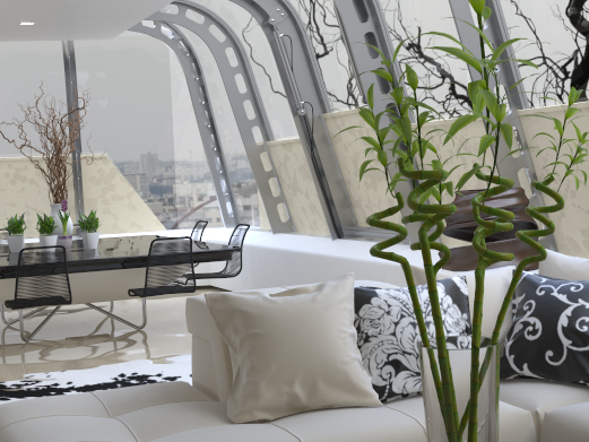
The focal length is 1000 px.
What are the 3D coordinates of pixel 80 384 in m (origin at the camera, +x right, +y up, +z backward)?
(-1.44, -1.11, -6.87)

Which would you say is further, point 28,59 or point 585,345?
point 28,59

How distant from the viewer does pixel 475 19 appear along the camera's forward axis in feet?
22.5

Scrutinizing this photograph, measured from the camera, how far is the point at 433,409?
2.42m

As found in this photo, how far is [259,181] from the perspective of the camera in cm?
1095

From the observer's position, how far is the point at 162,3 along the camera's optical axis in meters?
8.75

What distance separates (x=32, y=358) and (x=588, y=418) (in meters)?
5.53

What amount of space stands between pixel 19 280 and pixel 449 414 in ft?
19.0

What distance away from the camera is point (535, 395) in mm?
3848

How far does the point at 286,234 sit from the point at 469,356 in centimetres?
841

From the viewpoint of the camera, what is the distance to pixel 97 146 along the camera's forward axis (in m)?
12.4

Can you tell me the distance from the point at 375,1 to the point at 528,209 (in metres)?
5.80

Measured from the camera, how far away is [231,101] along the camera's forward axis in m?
10.8

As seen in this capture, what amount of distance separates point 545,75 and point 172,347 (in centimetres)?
377

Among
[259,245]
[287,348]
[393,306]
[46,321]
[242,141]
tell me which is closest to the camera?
[287,348]

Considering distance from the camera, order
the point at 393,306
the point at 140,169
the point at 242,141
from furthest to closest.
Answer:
the point at 140,169 → the point at 242,141 → the point at 393,306

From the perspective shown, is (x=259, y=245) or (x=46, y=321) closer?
(x=46, y=321)

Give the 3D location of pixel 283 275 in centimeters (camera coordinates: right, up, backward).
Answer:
(-11, -55, -1015)

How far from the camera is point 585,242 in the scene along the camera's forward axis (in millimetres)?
6525

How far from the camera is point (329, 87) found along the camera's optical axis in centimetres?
924

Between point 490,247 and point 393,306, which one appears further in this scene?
point 490,247

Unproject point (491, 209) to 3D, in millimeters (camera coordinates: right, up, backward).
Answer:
(492, 28, -2487)

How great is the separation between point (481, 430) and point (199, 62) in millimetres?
10153
